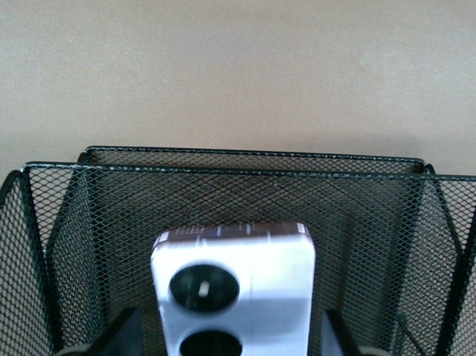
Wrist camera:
How distant is the small squarish lavender-white phone at [266, 279] from the gripper fingertips?
1. 0.4 inches
2. 1.4 inches
3. 0.8 inches
4. 2.6 inches
2.
